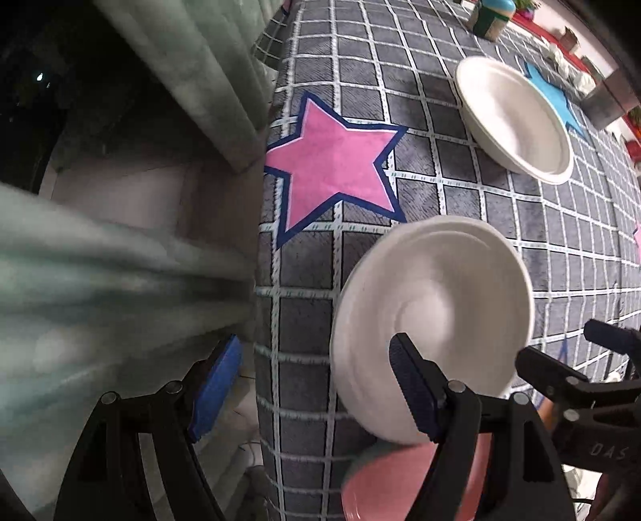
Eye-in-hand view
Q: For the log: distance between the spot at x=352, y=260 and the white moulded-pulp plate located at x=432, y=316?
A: Approx. 7.1 cm
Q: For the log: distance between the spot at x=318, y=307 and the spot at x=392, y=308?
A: Approx. 5.0 cm
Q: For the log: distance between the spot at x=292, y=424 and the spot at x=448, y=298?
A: Approx. 15.1 cm
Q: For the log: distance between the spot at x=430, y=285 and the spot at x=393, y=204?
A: Approx. 6.4 cm
